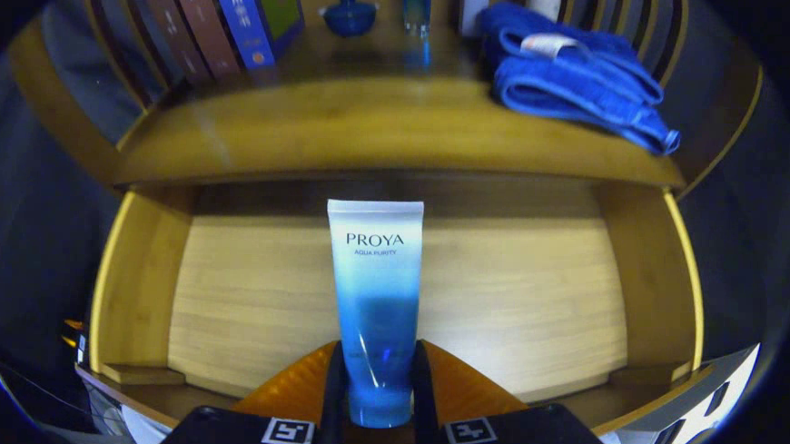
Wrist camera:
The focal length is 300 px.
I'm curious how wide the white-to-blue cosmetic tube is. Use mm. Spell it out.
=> thirty-six millimetres
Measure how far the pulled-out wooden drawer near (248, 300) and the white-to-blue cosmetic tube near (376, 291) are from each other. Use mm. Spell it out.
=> two hundred three millimetres
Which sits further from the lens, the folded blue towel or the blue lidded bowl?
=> the blue lidded bowl
